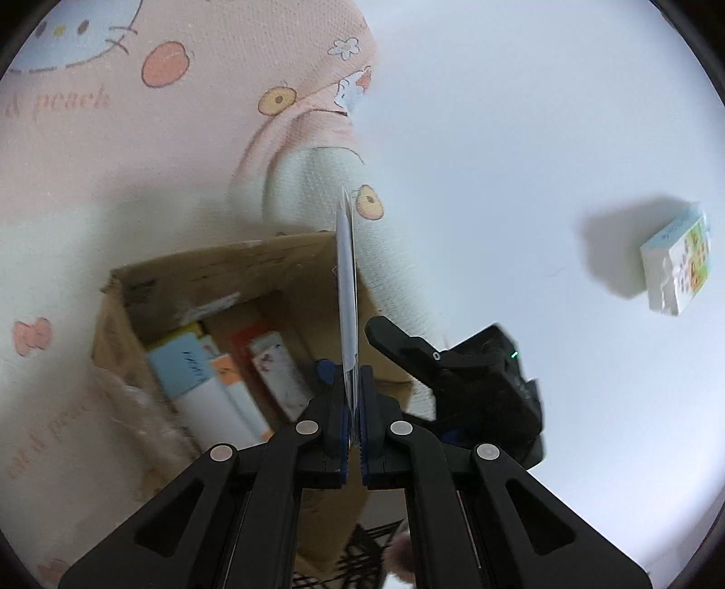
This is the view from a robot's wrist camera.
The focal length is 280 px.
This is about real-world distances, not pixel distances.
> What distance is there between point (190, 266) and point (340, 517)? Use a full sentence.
distance from point (190, 266) to point (340, 517) is roughly 24.3 centimeters
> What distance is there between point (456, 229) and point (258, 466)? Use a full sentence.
distance from point (456, 229) to point (258, 466) is roughly 51.4 centimeters
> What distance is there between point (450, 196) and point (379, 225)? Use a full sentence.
distance from point (450, 196) to point (379, 225) is roughly 16.8 centimeters
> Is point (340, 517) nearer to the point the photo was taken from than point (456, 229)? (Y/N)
Y
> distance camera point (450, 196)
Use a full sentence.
Point (450, 196) lies at roughly 48.0 centimeters from the camera.
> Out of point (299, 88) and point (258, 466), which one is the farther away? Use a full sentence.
Looking at point (299, 88) and point (258, 466), the one further back is point (299, 88).
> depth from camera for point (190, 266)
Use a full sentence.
Relative to the camera, point (190, 266) sits at a depth of 17.1 centimeters.
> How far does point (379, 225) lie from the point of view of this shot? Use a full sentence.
In this image, the depth of point (379, 225) is roughly 42.9 centimeters.
